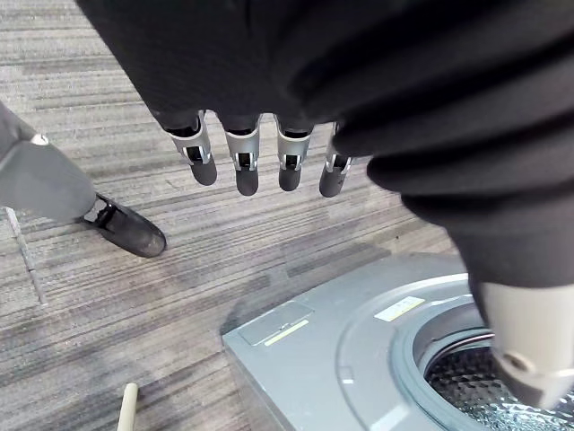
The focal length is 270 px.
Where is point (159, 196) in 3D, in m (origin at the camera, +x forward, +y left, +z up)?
(0.525, 0.260, 0.054)

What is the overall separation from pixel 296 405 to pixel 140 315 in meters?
0.340

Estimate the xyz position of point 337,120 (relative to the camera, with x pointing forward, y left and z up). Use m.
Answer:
(0.069, -0.011, 0.026)

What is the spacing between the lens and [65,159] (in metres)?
0.276

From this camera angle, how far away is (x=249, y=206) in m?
0.601

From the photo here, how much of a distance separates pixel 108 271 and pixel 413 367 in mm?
510

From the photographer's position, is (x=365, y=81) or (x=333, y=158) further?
(x=333, y=158)

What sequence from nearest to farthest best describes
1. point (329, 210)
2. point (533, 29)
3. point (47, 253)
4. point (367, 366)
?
point (533, 29) < point (367, 366) < point (47, 253) < point (329, 210)

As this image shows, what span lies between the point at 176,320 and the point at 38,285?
0.225 meters

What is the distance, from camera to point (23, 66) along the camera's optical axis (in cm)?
44.7

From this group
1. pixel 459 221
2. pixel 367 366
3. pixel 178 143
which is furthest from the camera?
pixel 367 366

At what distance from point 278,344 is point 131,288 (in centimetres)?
28.8

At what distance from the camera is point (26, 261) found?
0.439 metres

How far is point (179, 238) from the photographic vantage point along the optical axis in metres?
0.538

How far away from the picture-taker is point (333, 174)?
0.548ft

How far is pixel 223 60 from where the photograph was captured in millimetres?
67

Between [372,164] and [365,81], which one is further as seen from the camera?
[372,164]

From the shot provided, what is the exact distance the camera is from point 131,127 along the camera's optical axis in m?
0.509

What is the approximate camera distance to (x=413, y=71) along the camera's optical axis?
0.048 m

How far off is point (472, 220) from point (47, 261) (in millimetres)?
597

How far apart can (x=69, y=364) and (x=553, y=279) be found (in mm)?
630

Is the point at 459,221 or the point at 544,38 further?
the point at 459,221

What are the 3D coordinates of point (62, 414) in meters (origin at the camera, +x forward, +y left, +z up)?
(0.451, 0.388, -0.319)
